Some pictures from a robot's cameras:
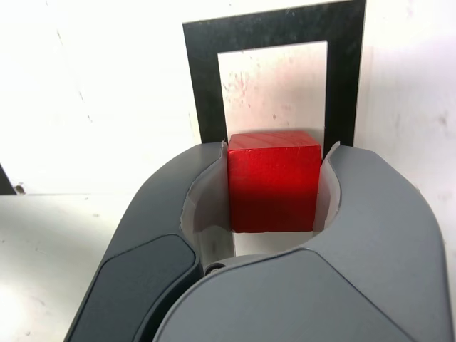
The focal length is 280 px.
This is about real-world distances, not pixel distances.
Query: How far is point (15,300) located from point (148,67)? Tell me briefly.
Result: Estimated: 31.0 cm.
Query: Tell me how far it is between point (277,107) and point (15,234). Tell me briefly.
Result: About 26.4 cm.
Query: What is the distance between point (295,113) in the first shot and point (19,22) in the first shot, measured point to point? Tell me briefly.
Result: approx 17.8 cm
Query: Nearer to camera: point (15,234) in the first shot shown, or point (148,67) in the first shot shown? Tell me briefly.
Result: point (148,67) in the first shot shown
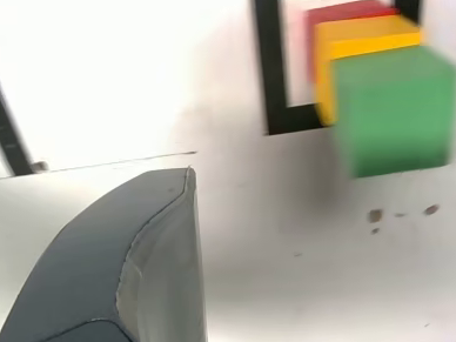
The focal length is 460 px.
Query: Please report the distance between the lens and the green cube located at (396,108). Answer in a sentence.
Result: The camera is 17.6 cm from the green cube located at (396,108).
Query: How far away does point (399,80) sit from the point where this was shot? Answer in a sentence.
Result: The camera is 17.3 cm from point (399,80).
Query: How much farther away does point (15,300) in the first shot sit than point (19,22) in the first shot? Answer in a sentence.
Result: Point (15,300) in the first shot sits 13.7 cm further back.
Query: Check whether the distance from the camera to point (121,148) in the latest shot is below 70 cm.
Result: yes
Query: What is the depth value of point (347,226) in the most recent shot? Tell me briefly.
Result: Maybe 35.5 cm.
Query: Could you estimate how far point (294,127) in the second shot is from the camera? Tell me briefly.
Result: Approximately 31.6 cm.
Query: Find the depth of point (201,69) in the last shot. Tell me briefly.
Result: About 29.7 cm.
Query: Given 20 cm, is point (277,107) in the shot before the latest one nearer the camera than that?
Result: yes
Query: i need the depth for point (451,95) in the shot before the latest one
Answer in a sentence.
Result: The camera is 15.3 cm from point (451,95) in the shot before the latest one.
